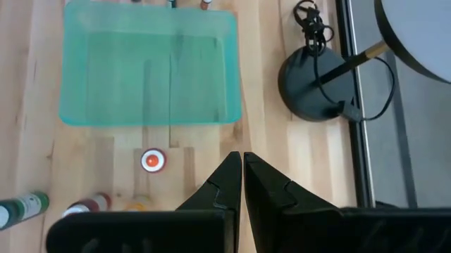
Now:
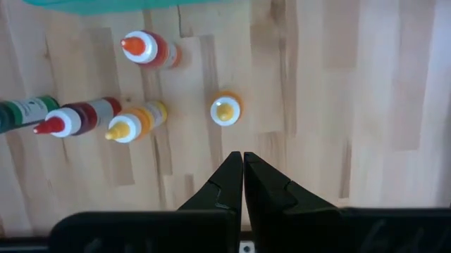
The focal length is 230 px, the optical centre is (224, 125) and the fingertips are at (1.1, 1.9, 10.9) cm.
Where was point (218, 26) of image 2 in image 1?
[198, 141]
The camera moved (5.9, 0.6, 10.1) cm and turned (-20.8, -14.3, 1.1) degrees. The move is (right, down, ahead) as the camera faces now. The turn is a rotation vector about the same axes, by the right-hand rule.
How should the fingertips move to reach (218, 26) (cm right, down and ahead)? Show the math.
In image 1: (198, 141)
Lens distortion: small
Corrected for the turn = (198, 141) rotated by (20.8, 14.3, -1.1) degrees = (256, 55)
Parallax in x = 256 - 218 = 38 px
Pixels from centre = 256 - 224 = 32 px
Depth = (focal length * move right - pixels from centre * move ahead) / parallax = (230 * 5.9 - 32 * 10.1) / 38 = (1357 - 323.2) / 38 = 1033.8 / 38 = 27.2 cm
Right of the camera ≈ -0.6 cm
Down from the camera ≈ -11.9 cm
From the fingertips = (right, down, depth) - fingertips = (-0.6, -11.9, 27.2) - (1.1, 1.9, 10.9) = (-1.7, -13.8, 16.3) cm
Between the fingers? no
